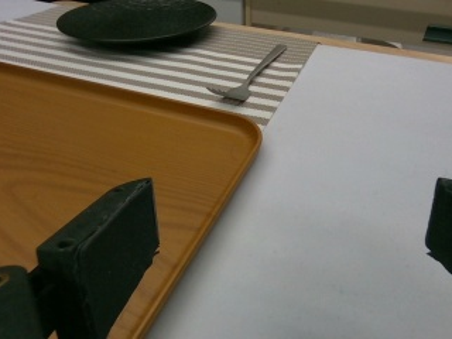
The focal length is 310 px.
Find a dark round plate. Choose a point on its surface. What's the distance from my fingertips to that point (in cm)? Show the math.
Where the fingertips would meet: pixel (287, 187), depth ≈ 11.2 cm
Dark round plate: pixel (113, 21), depth ≈ 43.9 cm
Forward = object depth - fingertip depth = 43.9 - 11.2 = 32.7 cm
Right of the fingertips ≈ -22.4 cm
Down from the fingertips ≈ -21.9 cm
Straight-line distance = √(forward² + right² + down²) = √(32.7² + (-22.4)² + (-21.9)²) = 45.3 cm
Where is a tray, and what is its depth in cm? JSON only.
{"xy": [67, 136], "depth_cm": 23.8}
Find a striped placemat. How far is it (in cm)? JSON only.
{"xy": [165, 71], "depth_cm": 33.9}
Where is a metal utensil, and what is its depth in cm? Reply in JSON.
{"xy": [238, 93], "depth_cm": 30.0}
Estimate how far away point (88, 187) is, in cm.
19.8
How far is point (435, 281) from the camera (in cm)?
15.9
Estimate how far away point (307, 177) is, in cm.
21.7
